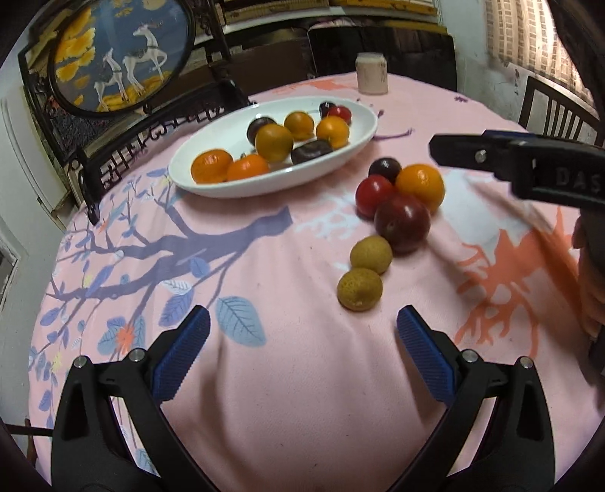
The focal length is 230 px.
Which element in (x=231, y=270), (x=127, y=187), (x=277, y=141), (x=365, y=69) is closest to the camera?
(x=231, y=270)

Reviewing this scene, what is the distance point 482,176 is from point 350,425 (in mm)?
247

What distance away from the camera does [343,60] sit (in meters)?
1.993

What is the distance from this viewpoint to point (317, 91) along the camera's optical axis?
1.452ft

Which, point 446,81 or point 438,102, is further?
point 446,81

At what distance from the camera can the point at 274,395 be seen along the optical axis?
0.105m

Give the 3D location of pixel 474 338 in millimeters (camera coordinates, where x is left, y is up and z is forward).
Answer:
(-100, -55, 100)

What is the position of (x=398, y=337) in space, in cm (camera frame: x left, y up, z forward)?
(-5.3, -5.1, 11.4)

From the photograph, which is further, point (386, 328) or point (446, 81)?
point (446, 81)

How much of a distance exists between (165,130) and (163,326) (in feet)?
1.311

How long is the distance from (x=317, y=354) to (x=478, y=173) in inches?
9.13

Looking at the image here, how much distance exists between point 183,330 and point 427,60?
2.009 m

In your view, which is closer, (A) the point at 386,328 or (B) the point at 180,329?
(B) the point at 180,329

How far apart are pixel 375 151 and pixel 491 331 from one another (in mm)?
211

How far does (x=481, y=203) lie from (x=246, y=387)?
22.8cm

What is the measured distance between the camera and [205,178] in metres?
0.205

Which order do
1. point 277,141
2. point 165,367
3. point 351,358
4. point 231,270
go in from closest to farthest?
1. point 165,367
2. point 351,358
3. point 231,270
4. point 277,141

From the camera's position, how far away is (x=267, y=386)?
10.9 cm

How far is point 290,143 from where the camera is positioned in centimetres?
19.8

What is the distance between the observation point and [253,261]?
0.544 ft

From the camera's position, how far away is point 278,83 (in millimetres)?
942

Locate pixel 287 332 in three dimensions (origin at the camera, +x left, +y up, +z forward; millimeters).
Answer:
(8, -50, 128)

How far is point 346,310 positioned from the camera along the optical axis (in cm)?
12.9
